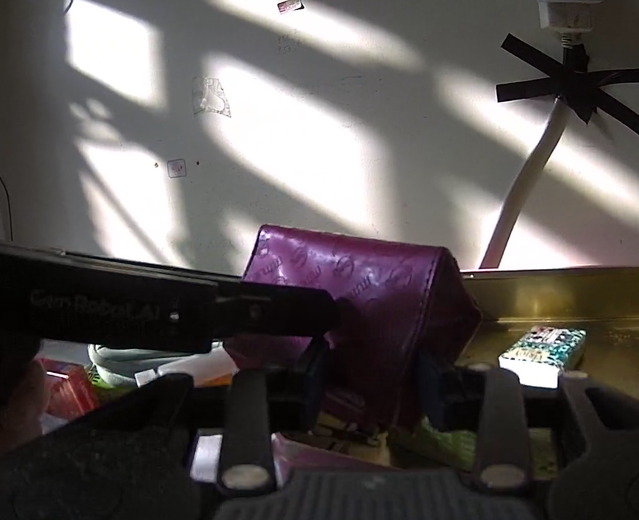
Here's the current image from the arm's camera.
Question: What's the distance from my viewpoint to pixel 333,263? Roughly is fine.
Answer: 0.16 m

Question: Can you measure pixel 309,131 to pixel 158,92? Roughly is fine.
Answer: 0.24 m

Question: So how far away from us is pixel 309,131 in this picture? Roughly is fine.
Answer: 0.49 m

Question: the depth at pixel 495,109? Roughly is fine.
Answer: 0.40 m

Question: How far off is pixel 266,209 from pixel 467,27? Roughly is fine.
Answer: 0.32 m

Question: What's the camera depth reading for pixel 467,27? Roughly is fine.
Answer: 0.39 m

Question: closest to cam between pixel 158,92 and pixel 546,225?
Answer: Pixel 546,225

